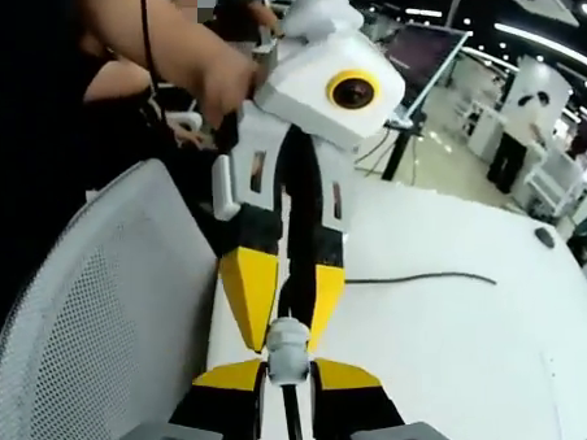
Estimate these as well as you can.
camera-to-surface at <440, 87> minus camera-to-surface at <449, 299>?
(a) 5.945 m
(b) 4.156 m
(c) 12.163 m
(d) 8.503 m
b
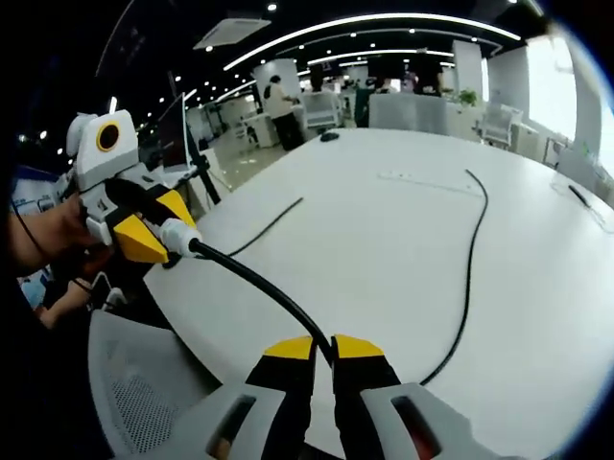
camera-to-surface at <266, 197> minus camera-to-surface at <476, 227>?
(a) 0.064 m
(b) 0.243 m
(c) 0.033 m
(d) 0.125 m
b
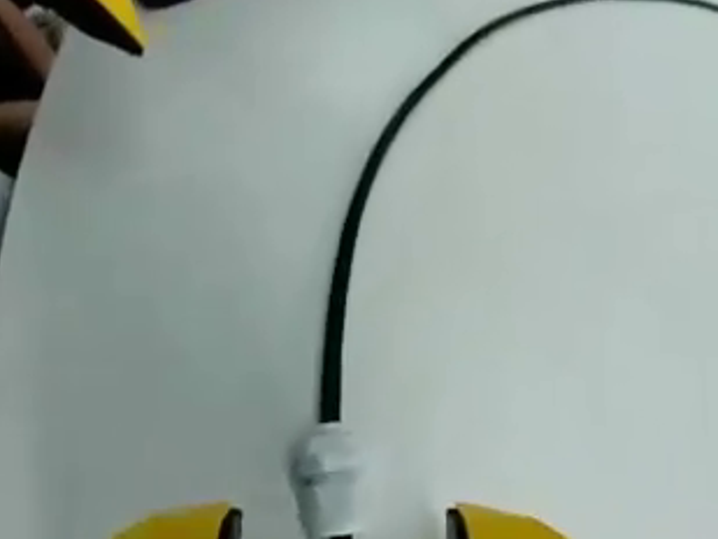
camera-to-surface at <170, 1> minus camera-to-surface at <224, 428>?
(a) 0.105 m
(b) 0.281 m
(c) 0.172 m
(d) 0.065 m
c
